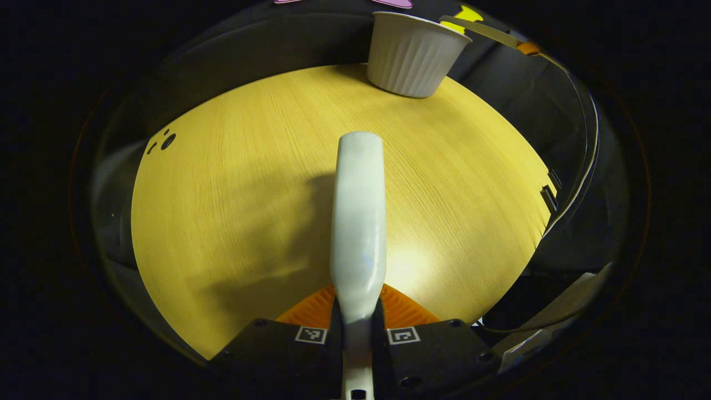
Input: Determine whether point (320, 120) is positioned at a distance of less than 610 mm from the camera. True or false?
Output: True
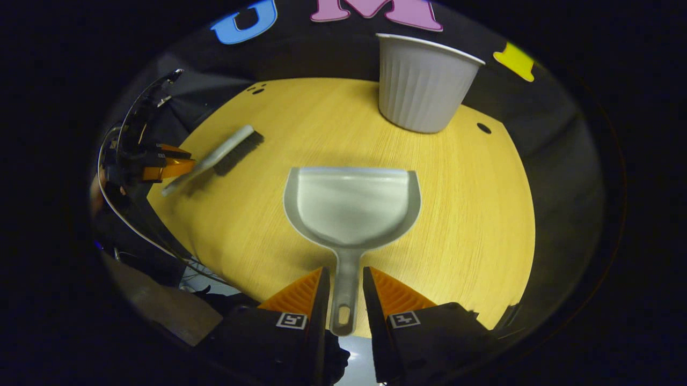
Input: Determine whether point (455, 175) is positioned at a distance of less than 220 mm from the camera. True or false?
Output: False
